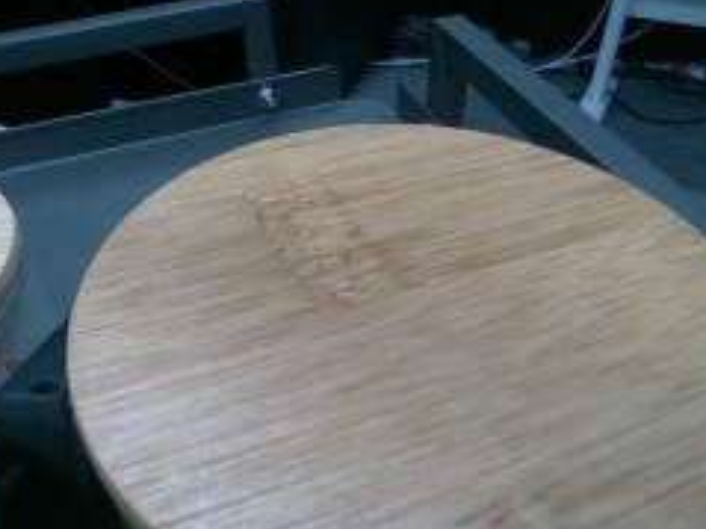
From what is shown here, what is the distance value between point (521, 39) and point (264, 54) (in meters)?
1.844

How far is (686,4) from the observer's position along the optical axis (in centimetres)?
150.0

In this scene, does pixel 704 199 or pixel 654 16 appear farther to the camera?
pixel 654 16

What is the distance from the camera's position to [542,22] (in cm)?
183.3

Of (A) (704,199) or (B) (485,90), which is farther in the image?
(A) (704,199)

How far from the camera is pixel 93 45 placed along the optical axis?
0.260 metres

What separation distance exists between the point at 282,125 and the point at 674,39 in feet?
5.966

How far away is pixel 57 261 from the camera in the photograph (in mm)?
233

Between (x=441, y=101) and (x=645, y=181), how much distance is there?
111 mm

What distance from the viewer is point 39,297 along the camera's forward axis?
119mm

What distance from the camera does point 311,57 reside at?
1471 millimetres

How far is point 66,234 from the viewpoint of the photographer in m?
0.244

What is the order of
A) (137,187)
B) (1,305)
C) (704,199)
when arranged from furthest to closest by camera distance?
(704,199) > (137,187) > (1,305)

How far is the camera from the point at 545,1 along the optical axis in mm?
1788

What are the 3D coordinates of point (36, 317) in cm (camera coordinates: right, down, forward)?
(-5.7, 1.0, 11.3)

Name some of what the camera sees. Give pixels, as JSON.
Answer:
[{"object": "lid", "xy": [438, 362]}]

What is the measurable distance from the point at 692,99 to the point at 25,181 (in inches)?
72.06

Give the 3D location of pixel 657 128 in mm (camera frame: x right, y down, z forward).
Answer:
(752, -336, 1626)
